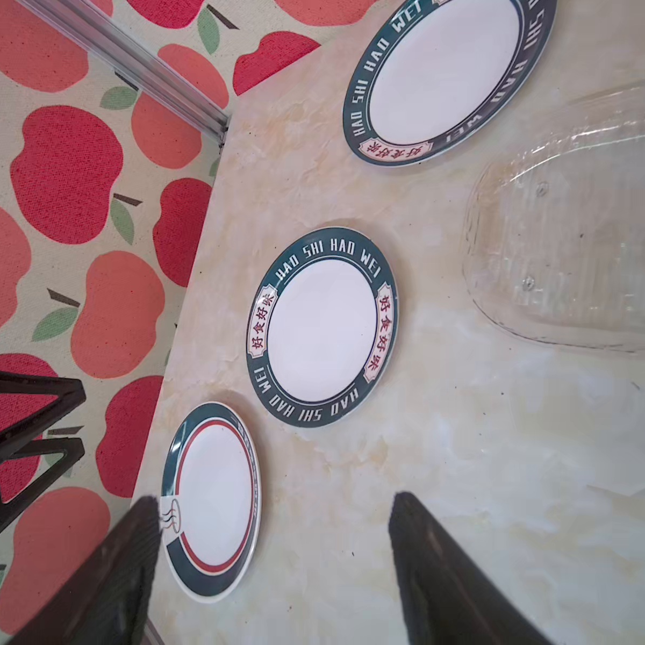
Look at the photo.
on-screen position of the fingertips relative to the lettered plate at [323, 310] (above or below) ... below
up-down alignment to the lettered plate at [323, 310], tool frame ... down by 3.0 inches
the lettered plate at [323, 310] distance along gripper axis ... 10.2 inches
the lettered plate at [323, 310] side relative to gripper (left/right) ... right
